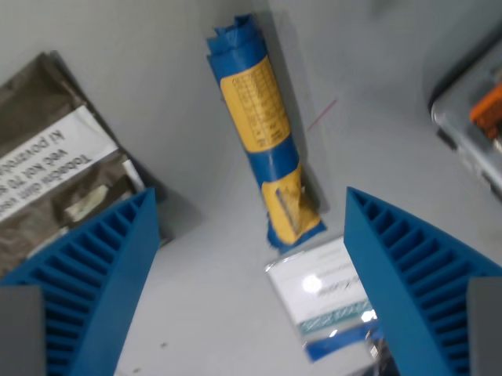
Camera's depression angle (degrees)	67 degrees
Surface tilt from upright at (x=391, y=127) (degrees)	90 degrees
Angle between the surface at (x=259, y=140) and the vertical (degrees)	72 degrees
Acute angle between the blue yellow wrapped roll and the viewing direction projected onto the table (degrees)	20 degrees
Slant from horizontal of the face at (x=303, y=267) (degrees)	2 degrees
